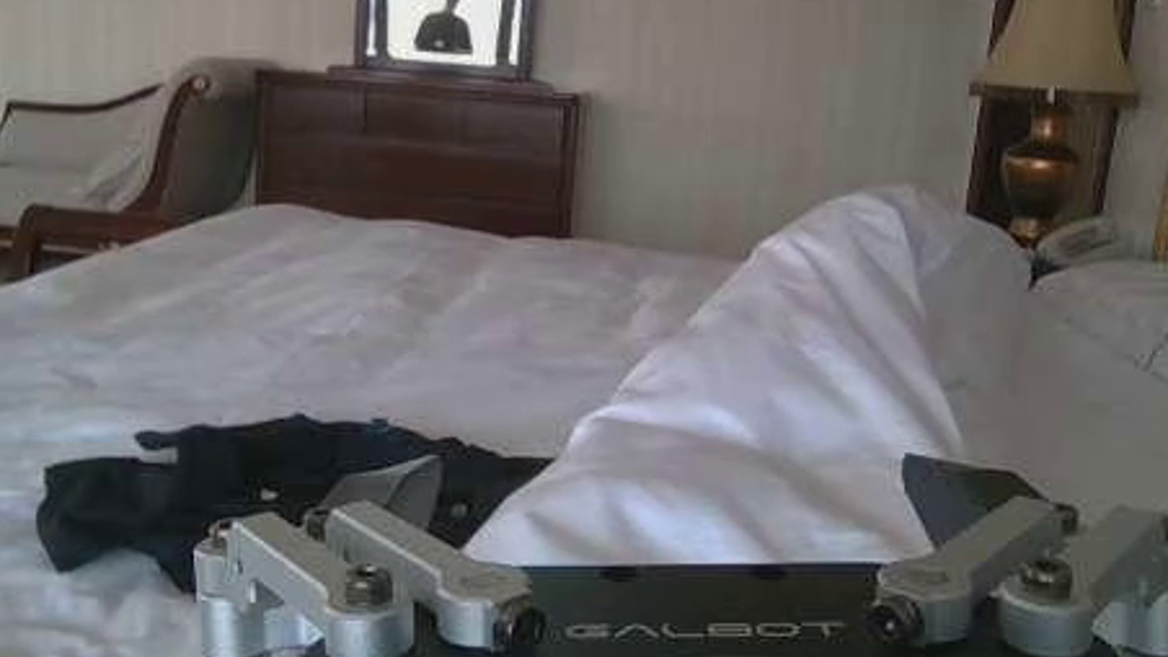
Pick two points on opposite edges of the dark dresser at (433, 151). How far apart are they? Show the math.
Real span: about 113.2 cm
Opposite edges: (259, 138), (573, 163)
Span in the image = sqrt((573 - 259)^2 + (163 - 138)^2) = 315 px
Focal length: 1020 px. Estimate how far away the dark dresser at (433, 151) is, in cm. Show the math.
Distance from the camera = focal length * real span / span in the image = 1020 * 113.2 / 315 = 366.6 cm
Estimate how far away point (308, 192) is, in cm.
366.1
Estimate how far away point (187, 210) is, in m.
3.605
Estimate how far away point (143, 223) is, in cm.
220.8
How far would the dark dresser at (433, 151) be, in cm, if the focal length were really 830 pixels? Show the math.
Distance from the camera = focal length * real span / span in the image = 830 * 113.2 / 315 = 298.3 cm
